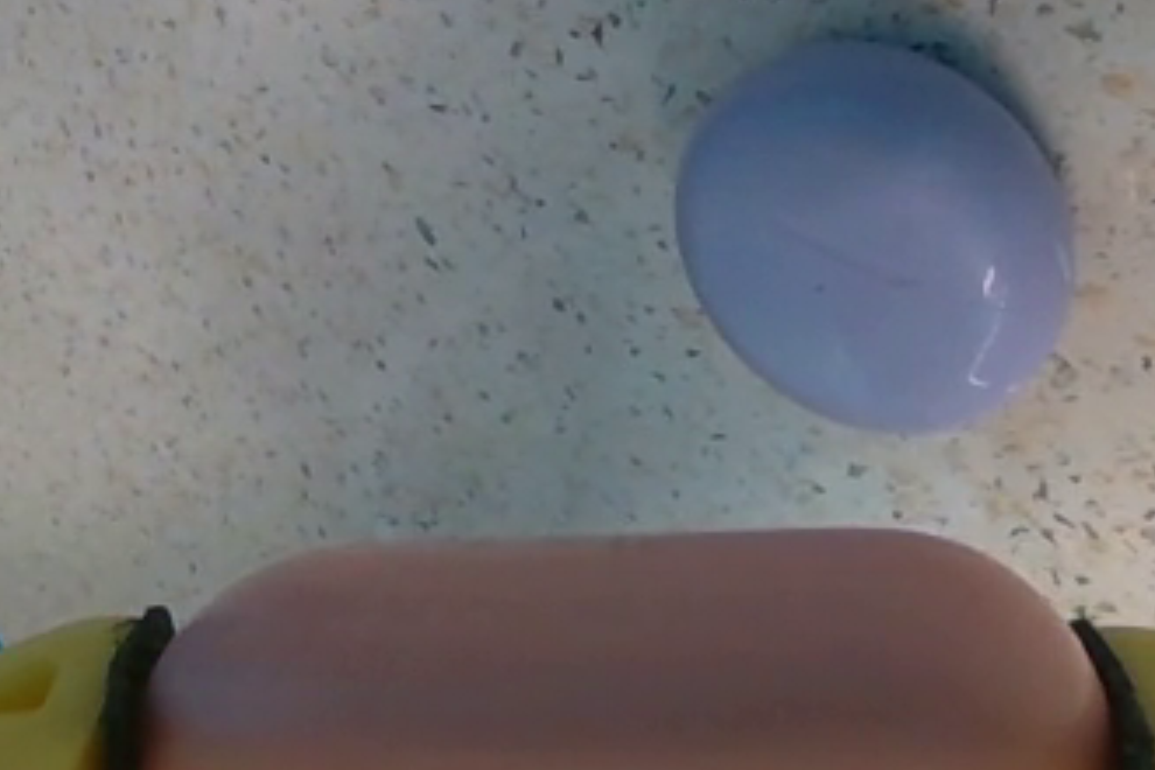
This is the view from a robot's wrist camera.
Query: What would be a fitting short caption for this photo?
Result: Pink and lavender rounded objects on a speckled surface
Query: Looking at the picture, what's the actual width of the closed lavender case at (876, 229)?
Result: 4.8 cm.
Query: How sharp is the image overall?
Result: It is rather soft and slightly blurry, with low fine detail.
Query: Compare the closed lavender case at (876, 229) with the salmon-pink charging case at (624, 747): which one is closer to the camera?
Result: The salmon-pink charging case.
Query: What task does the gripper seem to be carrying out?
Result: It seems to be gripping or moving a smooth pink object over a speckled surface.
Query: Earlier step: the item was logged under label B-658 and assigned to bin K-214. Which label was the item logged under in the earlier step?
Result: B-658
